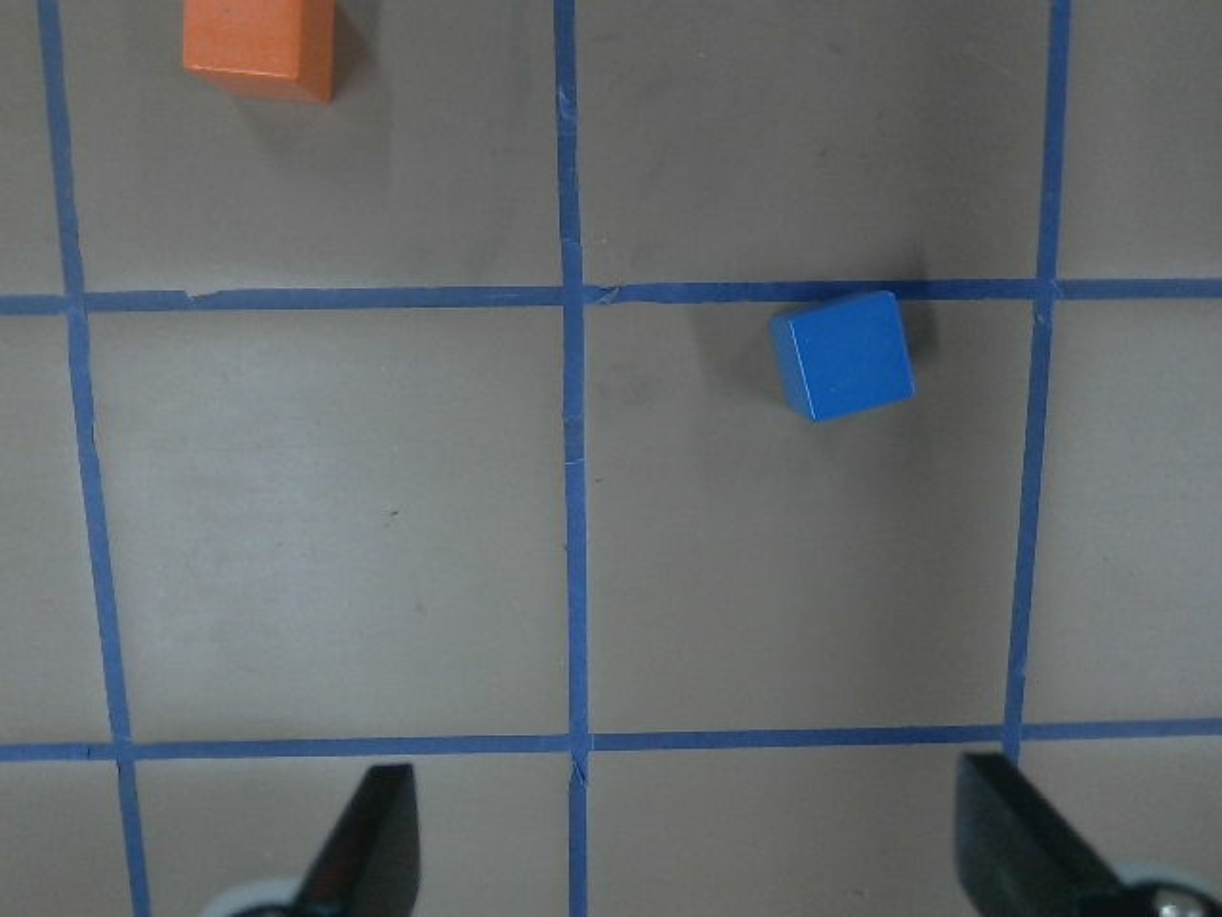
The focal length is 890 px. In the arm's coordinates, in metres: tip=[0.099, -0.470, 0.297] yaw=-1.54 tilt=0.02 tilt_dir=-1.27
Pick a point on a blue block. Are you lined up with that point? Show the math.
Blue block: pixel (842, 352)
Spot straight below the gripper: (627, 508)
Gap right in the picture ≈ 0.096 m
Gap up in the picture ≈ 0.078 m
Picture right, in the arm's axes = (cos(yaw), sin(yaw)) = (cos(-1.54), sin(-1.54)) = (0.031, -1.000)
Picture up, in the arm's axes = (-sin(yaw), cos(yaw)) = (1.000, 0.031)
Move = gap right × picture right + gap up × picture up = 0.096 × (0.031, -1.000) + 0.078 × (1.000, 0.031) = (0.081, -0.094) m
New position = tip + move = (0.099, -0.470) + (0.081, -0.094) = (0.180, -0.564) m
Length of the move = √(0.081² + (-0.094)²) = 0.124 m
Lined up (within 0.02 m)? 0.124 ≥ 0.02, so no
